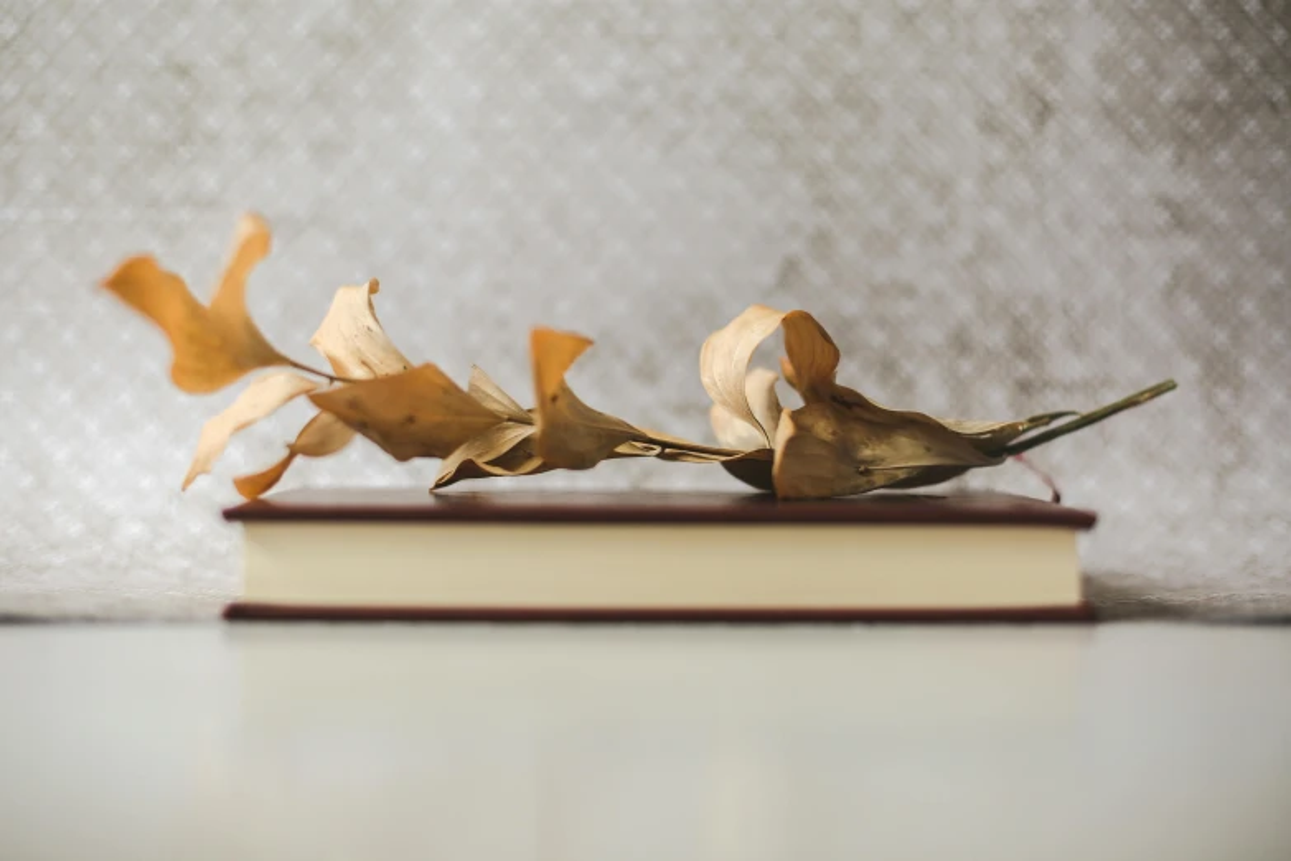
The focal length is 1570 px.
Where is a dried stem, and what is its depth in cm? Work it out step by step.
Pixel: (1087, 419)
Opposite edges: (996, 456), (1174, 383)
Apparent span = √((1174 − 996)² + (456 − 383)²) = 192 px
Real span ≈ 4.8 cm
Distance = focal length × real span / apparent span = 1570 × 4.8 / 192 = 39.2 cm
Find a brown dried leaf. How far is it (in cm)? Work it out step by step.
Pixel: (409, 413)
Opposite edges: (310, 399), (500, 423)
Apparent span = √((500 − 310)² + (423 − 399)²) = 192 px
Real span ≈ 4.6 cm
Distance = focal length × real span / apparent span = 1570 × 4.6 / 192 = 37.6 cm
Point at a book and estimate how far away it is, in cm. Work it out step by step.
Pixel: (653, 556)
Opposite edges: (244, 556), (1075, 556)
Apparent span = 1075 − 244 = 831 px
Real span ≈ 19.5 cm
Distance = focal length × real span / apparent span = 1570 × 19.5 / 831 = 36.8 cm
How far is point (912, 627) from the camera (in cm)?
36.8
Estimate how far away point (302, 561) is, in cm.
36.9
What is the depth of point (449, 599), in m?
0.369
